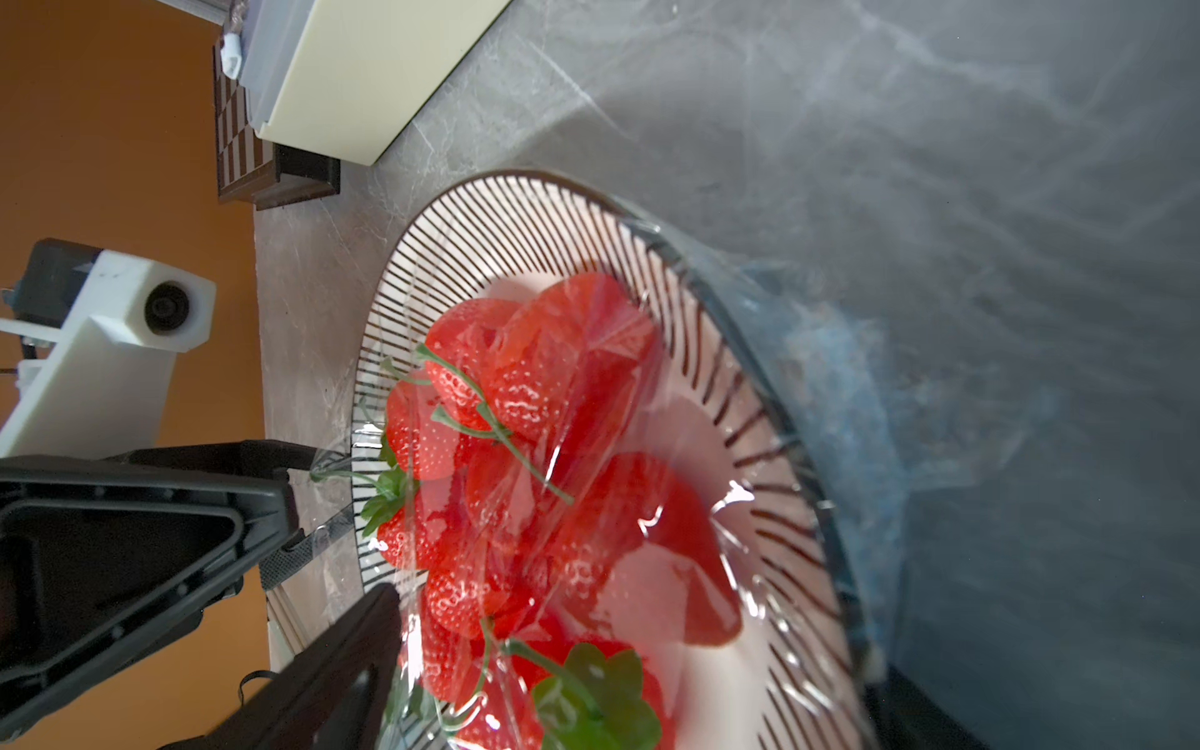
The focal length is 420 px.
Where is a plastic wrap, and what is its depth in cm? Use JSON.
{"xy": [614, 394], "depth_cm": 9.5}
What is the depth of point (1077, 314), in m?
0.068
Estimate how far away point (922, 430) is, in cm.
8.3
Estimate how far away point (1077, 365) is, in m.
0.068
